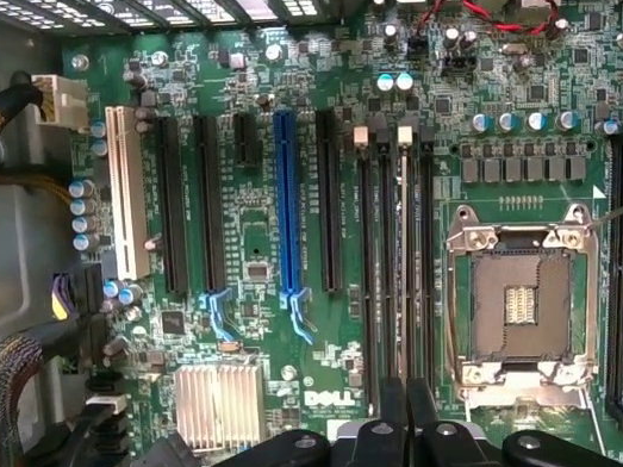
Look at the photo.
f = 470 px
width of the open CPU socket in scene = 3.0 inches
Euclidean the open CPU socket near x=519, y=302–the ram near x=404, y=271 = 2.4 inches
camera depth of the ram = 9.4 inches
